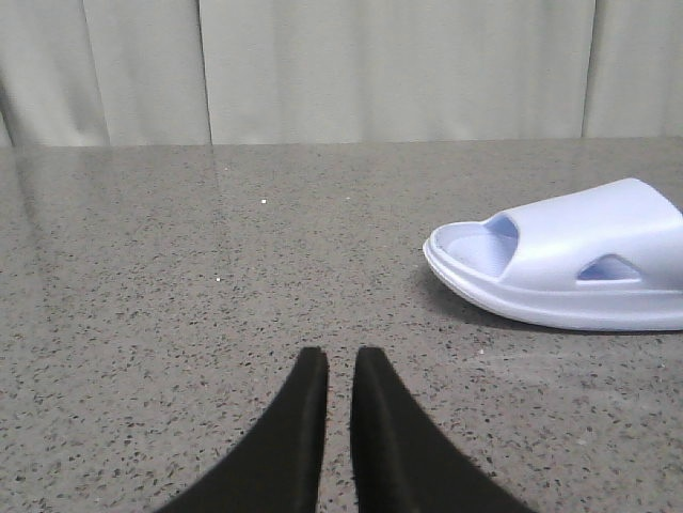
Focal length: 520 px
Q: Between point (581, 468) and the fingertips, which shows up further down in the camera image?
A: Point (581, 468).
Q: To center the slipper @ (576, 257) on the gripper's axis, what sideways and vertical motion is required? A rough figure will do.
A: 12 cm right, 3 cm down.
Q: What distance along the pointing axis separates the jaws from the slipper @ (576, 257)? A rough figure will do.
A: 14 cm.
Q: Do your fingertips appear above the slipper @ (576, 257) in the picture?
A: No.
